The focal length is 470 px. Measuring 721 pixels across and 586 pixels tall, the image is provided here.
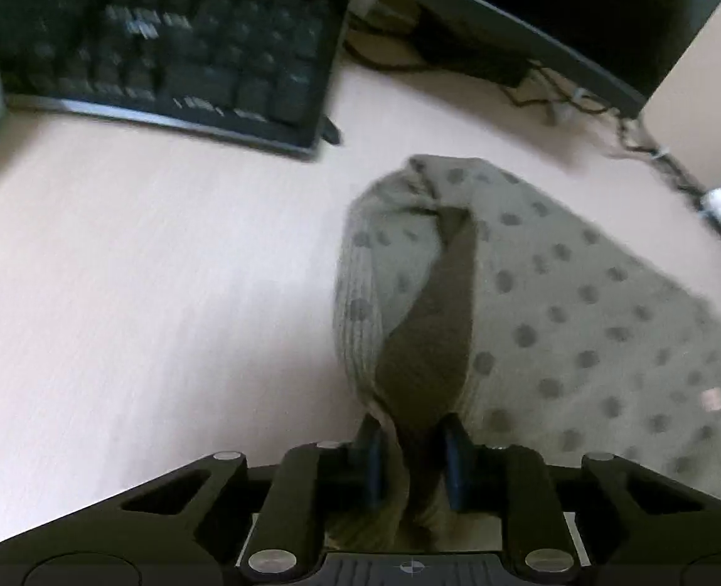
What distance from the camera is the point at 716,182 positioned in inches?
18.42

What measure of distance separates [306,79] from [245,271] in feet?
0.356

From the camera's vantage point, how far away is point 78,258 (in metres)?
0.167

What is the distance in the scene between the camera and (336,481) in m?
0.094

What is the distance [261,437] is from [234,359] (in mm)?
31

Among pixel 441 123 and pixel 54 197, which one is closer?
pixel 54 197

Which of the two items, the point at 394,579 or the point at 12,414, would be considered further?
the point at 12,414

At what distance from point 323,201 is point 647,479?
192 mm

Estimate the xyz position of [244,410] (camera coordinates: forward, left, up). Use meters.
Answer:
(0.161, 0.042, -0.041)

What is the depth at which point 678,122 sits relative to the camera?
16.63 inches

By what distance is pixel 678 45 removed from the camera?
0.201 metres

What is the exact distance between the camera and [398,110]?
30.5 cm

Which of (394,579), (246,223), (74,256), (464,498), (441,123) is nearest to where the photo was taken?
(394,579)

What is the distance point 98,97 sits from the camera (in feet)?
0.621

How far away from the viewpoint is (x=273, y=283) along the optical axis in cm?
19.6

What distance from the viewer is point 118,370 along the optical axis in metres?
0.152

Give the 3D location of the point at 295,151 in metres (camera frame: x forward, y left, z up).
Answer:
(0.231, 0.033, 0.071)

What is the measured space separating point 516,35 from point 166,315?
0.220 m

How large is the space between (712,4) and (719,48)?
26.0cm

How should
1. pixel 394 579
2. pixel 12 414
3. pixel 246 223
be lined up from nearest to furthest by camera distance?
pixel 394 579, pixel 12 414, pixel 246 223

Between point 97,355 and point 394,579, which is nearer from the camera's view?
point 394,579

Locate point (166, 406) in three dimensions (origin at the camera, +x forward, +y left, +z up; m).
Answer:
(0.152, 0.068, -0.038)

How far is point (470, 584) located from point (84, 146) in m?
0.237
